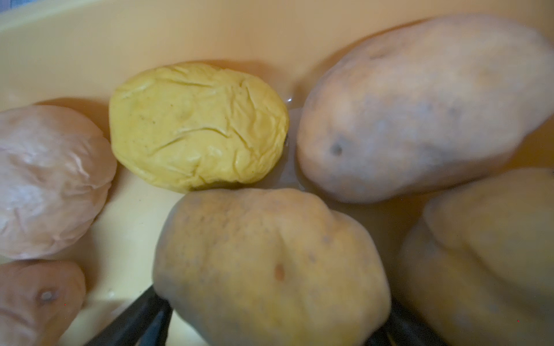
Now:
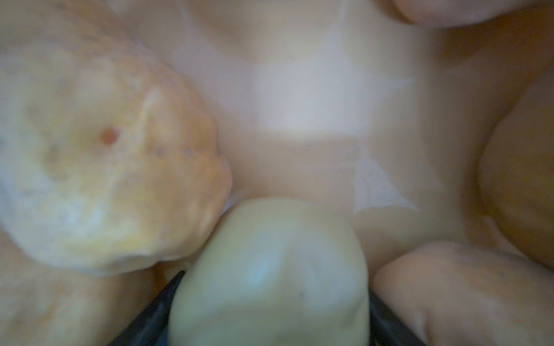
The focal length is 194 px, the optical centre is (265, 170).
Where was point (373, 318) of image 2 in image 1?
on the gripper
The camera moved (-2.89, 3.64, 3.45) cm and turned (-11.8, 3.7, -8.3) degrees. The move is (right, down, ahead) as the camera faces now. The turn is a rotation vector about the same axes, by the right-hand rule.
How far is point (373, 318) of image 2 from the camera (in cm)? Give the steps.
Match in image 1: it moves with the camera, so can't triangulate
Estimated depth ≈ 6.7 cm
